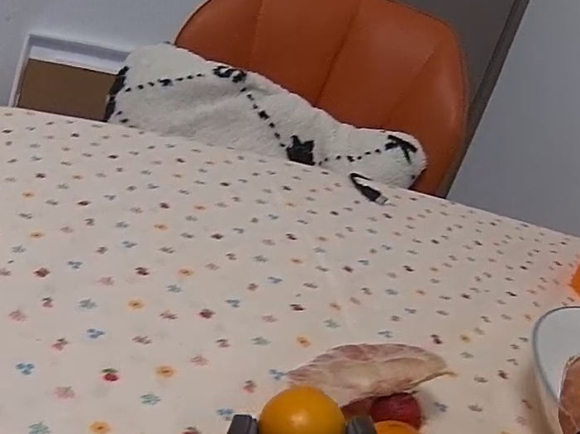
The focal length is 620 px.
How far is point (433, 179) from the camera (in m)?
0.89
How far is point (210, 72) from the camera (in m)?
0.83
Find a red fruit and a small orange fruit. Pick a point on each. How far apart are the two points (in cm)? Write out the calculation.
Red fruit: at (396, 403), depth ≈ 26.8 cm
Small orange fruit: at (300, 425), depth ≈ 14.5 cm
Difference across the image ≈ 4.5 cm
Depth difference = 26.8 − 14.5 = 12.3 cm
Straight-line distance = √(difference across the image² + depth difference²) = √(4.5² + 12.3²) = 13.1 cm
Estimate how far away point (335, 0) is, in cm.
93.4
